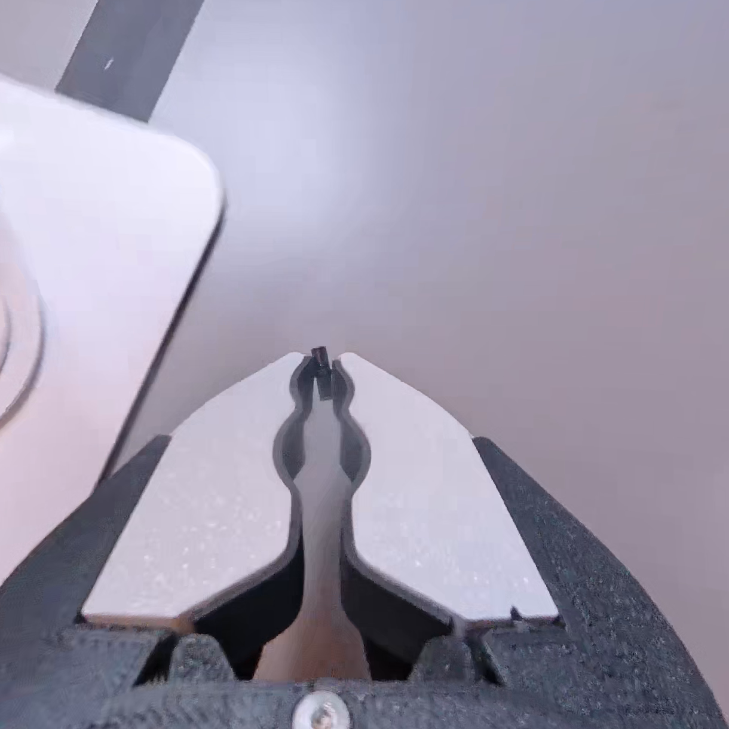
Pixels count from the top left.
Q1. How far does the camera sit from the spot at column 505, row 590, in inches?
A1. 2.7 in

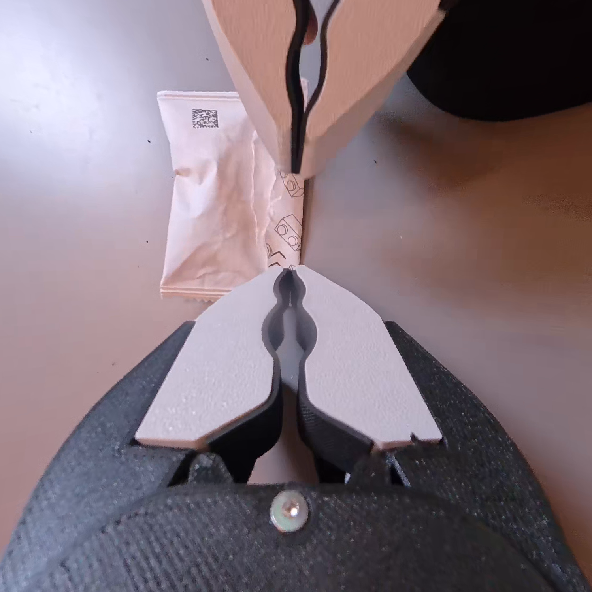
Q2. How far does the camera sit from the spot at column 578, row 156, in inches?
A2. 5.5 in

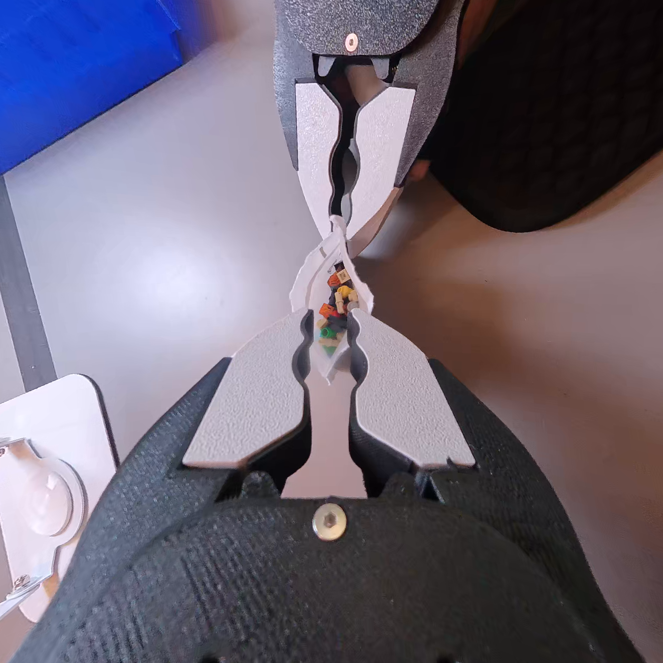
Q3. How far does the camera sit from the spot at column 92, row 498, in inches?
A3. 10.6 in

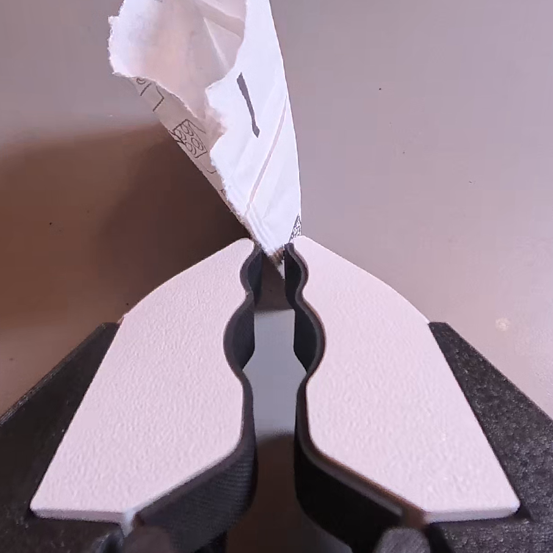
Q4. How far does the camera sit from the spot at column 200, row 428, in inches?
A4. 2.9 in

